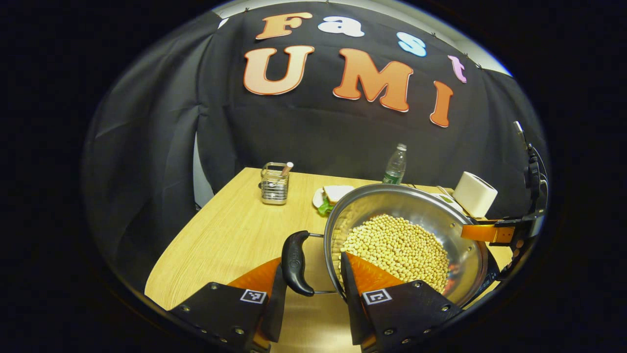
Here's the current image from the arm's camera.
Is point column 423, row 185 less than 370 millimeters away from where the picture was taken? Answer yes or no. no
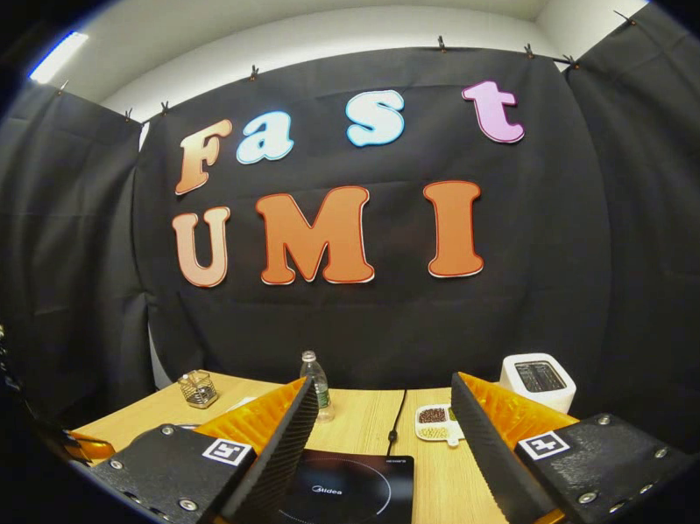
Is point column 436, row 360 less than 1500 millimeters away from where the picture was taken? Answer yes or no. yes
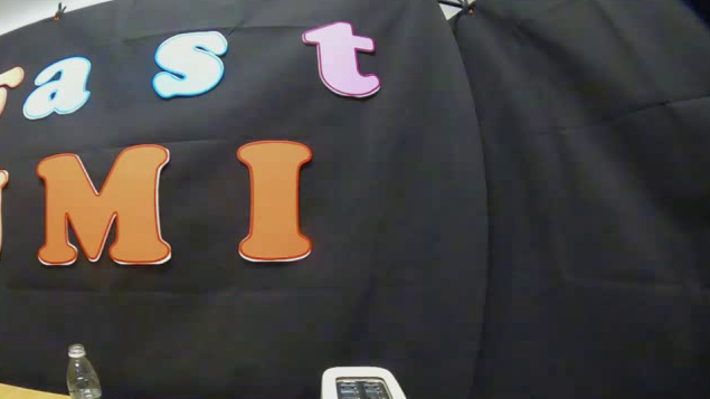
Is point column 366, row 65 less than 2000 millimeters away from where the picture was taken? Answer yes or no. yes
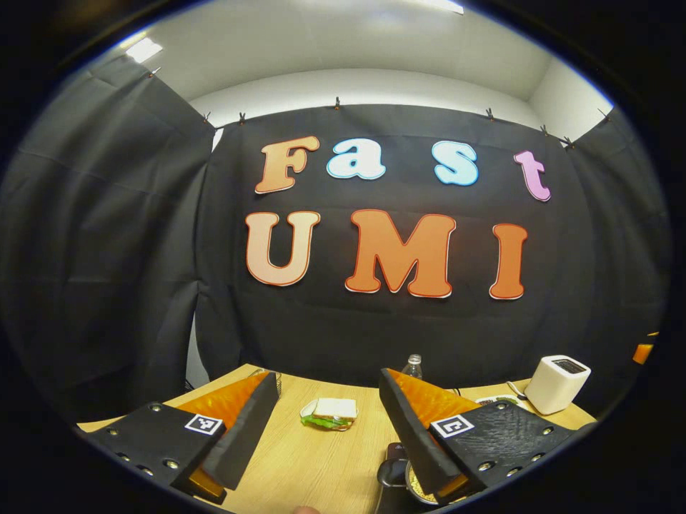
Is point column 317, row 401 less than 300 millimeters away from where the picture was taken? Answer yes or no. no
